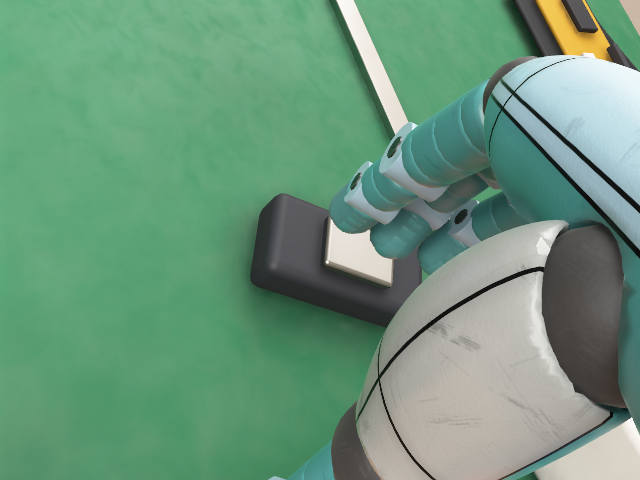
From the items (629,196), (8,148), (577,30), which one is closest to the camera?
(629,196)

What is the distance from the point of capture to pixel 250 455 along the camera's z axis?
1.529 feet

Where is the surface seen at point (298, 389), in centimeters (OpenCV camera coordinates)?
(-1.8, 12.4, 50.9)

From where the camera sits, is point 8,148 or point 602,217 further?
point 8,148

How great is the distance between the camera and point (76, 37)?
0.535 metres

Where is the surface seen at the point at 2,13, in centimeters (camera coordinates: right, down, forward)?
(-26.3, -18.7, 50.8)

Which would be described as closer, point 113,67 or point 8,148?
point 8,148

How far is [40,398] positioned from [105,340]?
0.058 metres

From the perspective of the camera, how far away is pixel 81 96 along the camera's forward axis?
515 mm

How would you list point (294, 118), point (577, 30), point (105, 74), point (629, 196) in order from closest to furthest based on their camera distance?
point (629, 196) → point (105, 74) → point (294, 118) → point (577, 30)

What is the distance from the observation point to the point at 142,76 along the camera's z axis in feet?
1.820

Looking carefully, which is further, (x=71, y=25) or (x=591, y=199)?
(x=71, y=25)

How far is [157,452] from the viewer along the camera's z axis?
432 mm

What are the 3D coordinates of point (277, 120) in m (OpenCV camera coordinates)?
(-0.043, -0.120, 0.618)

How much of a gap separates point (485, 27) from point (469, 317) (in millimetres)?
907

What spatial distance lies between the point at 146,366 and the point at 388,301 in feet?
0.691

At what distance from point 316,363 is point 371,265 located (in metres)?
0.097

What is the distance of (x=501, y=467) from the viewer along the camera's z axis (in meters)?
0.096

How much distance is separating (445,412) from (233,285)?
432 millimetres

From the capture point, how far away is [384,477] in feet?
0.361

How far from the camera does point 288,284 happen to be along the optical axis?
1.672ft

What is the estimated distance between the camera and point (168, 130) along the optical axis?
0.546 meters

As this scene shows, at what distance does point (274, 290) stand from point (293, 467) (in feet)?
0.468
